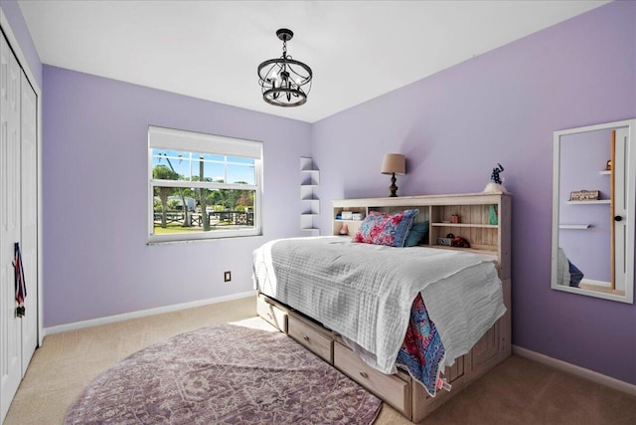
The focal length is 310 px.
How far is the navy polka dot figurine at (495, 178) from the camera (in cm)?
245.1
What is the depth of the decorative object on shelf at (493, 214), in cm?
245.7
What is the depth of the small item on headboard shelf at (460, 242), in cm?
271.7
